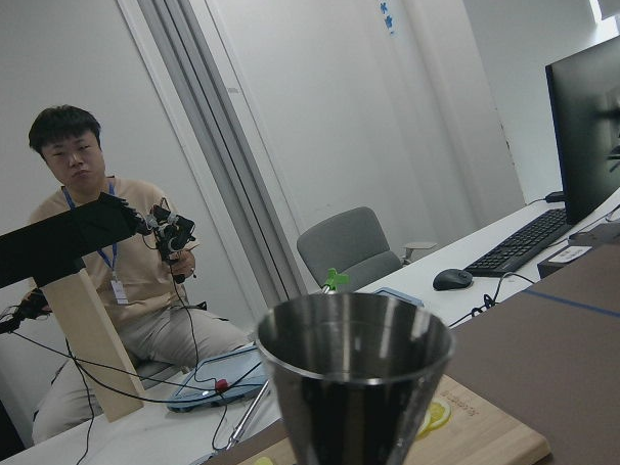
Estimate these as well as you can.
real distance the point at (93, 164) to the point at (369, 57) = 1.83m
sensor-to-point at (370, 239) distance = 2.25m
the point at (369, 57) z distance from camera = 2.83m
